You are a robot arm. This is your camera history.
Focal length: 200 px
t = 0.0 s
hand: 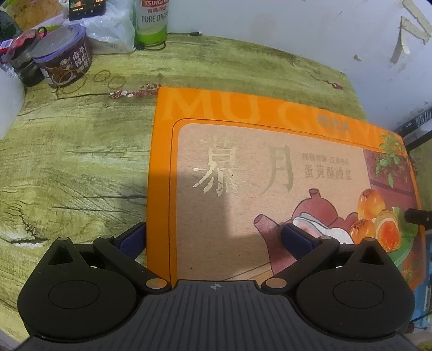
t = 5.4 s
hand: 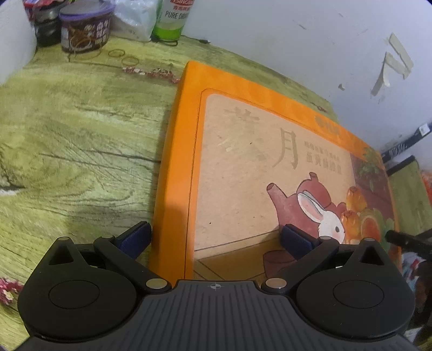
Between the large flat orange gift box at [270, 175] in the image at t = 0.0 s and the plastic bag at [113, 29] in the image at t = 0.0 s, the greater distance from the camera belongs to the plastic bag.
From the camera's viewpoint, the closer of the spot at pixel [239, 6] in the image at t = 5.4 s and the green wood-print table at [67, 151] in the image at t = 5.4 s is the green wood-print table at [67, 151] in the image at t = 5.4 s.
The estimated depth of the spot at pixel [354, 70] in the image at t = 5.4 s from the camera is 40.9 cm.
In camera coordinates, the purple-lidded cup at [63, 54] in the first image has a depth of 19.8 cm.
